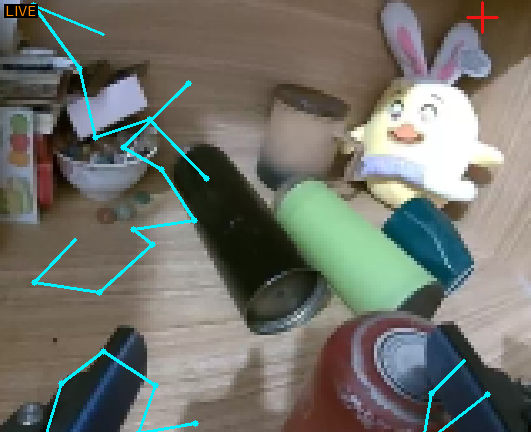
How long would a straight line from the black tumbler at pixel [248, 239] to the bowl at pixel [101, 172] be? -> ~156mm
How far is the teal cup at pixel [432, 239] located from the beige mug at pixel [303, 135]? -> ~177mm
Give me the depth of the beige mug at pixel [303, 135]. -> ~435mm
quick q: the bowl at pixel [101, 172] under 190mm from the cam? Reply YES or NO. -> NO
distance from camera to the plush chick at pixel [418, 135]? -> ~457mm
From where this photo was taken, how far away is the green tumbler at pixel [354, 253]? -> ~310mm
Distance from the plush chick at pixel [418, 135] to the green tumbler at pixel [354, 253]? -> ~226mm
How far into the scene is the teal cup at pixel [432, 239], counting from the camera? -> ~360mm
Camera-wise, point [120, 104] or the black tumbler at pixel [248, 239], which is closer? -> the black tumbler at pixel [248, 239]
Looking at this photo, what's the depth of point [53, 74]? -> ~264mm
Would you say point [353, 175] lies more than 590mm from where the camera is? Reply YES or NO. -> NO
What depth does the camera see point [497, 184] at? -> ~484mm
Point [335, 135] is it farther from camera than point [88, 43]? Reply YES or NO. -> YES
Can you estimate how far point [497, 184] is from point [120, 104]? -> ~476mm
